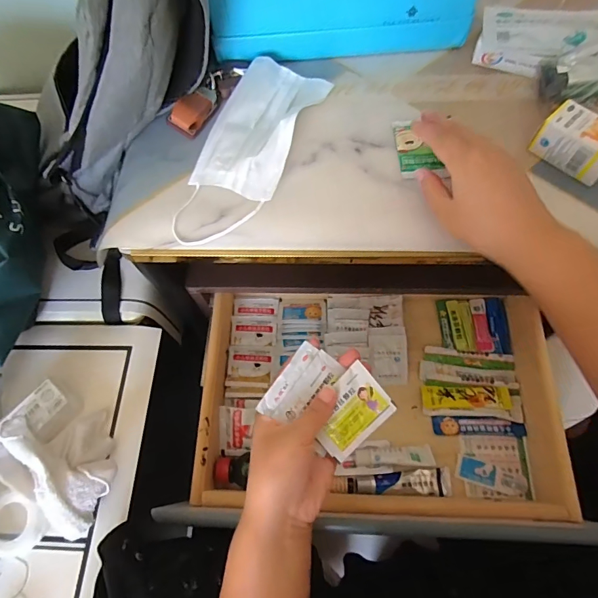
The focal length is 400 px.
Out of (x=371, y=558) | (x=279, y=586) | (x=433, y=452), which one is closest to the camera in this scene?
(x=279, y=586)

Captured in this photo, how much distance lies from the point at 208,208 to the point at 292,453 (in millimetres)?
230

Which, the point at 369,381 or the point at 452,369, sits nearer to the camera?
the point at 369,381

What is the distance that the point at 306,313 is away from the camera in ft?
1.877

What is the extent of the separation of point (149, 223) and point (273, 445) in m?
0.227

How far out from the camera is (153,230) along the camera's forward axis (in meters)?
0.371

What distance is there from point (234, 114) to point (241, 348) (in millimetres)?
298

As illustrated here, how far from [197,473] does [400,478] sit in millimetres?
243

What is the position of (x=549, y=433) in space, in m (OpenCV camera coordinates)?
(0.284, 0.152, 0.455)

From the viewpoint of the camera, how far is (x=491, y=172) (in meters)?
0.295

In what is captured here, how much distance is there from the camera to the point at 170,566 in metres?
0.355

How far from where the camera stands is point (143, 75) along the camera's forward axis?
0.326m

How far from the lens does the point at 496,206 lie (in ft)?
0.978

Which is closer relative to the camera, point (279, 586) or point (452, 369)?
point (279, 586)

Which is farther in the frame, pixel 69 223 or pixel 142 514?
pixel 69 223

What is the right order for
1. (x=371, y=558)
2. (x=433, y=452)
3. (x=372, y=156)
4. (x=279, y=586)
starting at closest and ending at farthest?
(x=279, y=586)
(x=372, y=156)
(x=433, y=452)
(x=371, y=558)

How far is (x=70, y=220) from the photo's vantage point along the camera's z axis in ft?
1.754

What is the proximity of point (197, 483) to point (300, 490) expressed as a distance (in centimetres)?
19.9

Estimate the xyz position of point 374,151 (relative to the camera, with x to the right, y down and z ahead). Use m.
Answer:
(0.075, -0.146, 0.398)

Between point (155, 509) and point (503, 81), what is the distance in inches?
22.62

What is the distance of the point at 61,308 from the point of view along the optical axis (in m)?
0.520

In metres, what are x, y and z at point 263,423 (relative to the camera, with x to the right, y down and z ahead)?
(-0.028, 0.100, 0.322)

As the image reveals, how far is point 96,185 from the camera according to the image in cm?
45.8
